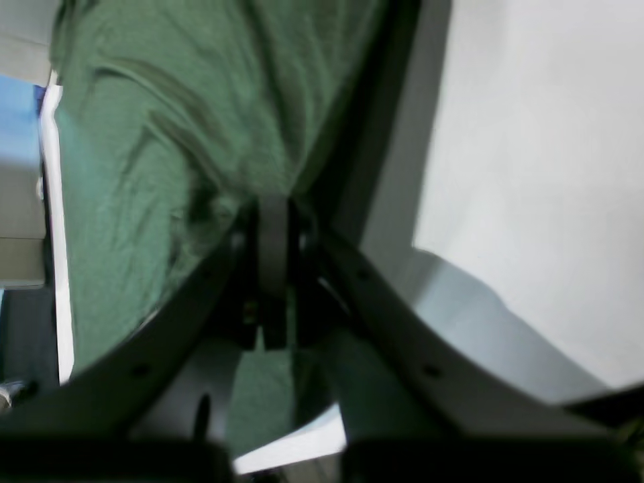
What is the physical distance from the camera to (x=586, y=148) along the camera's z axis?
0.352 ft

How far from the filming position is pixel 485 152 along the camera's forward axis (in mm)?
126

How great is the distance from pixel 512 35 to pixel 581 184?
0.177 ft

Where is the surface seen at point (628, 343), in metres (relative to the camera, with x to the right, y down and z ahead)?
(0.080, 0.027, 0.099)

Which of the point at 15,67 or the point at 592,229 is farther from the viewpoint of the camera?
the point at 15,67

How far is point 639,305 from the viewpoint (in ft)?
0.32

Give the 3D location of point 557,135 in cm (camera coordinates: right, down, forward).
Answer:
(7.0, -3.1, 11.3)

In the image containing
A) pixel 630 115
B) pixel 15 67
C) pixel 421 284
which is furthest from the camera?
pixel 15 67

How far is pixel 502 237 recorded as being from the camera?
0.398 feet

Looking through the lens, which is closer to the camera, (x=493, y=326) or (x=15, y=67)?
(x=493, y=326)

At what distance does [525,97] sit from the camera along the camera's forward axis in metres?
0.12

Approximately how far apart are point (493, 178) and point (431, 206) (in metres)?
0.02

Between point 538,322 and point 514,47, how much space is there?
0.09 m

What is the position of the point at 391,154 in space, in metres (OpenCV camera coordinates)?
(0.028, -0.035, 0.150)

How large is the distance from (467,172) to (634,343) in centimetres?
6.7

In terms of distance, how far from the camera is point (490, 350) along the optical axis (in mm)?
122

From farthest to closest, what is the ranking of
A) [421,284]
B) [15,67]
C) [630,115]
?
[15,67]
[421,284]
[630,115]

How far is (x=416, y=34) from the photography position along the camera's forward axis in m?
0.14

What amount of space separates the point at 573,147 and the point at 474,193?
0.098 ft

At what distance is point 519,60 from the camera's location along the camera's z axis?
12.0 centimetres

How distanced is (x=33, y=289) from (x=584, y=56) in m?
0.94

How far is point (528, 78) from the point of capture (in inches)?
4.65

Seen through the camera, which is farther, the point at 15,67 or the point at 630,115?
the point at 15,67
